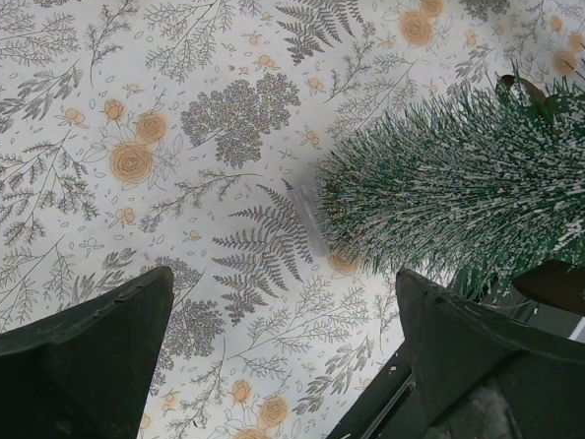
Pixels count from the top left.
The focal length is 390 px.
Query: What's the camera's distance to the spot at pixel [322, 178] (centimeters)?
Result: I'd say 41.8 cm.
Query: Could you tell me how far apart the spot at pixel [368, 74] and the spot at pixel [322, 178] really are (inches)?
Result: The distance is about 5.4 in.
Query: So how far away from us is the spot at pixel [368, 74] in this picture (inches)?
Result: That's 17.6 in.
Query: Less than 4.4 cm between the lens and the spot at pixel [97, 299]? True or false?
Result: false
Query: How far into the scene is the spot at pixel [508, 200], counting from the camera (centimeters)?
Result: Depth: 16.4 cm.
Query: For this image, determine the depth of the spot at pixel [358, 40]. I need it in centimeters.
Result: The camera is 44.9 cm from the spot at pixel [358, 40].
